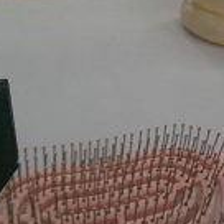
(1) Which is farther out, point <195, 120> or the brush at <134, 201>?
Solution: point <195, 120>
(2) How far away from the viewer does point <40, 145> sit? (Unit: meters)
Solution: 0.231 m
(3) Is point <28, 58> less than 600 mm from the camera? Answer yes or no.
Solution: yes
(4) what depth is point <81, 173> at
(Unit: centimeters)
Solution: 19.0 cm
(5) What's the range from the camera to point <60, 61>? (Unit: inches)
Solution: 12.5 in
